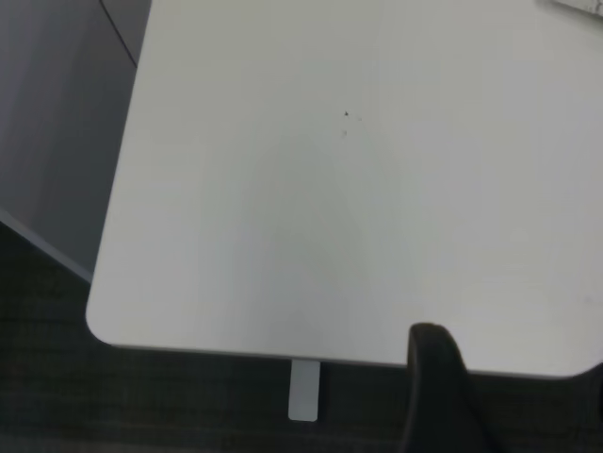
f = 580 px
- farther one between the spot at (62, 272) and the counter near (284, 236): the spot at (62, 272)
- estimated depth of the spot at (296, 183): 52.7 cm
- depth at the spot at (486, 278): 47.9 cm
